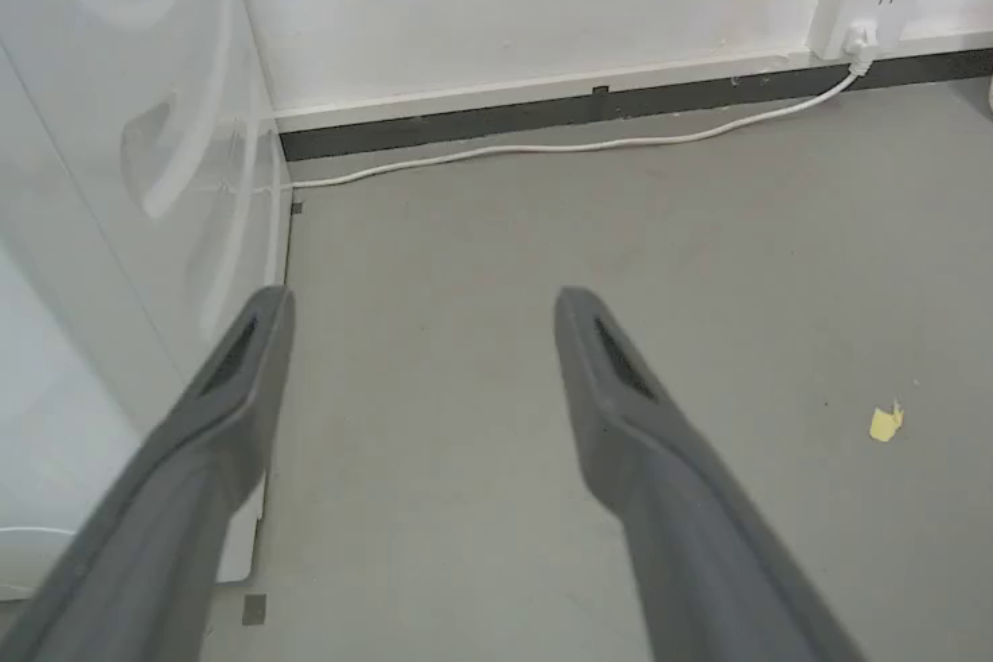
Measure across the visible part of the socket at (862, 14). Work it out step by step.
Real span: about 10.8 cm
Edges: (816, 3), (904, 24)
Apparent span = sqrt((904 - 816)^2 + (24 - 3)^2) = 90 px
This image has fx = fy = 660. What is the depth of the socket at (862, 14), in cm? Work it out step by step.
Depth = focal length * real span / apparent span = 660 * 10.8 / 90 = 79.2 cm
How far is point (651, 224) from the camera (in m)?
0.706
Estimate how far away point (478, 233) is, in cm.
72.4
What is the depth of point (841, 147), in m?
0.757
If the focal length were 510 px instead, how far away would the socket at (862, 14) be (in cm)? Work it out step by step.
Depth = focal length * real span / apparent span = 510 * 10.8 / 90 = 61.2 cm
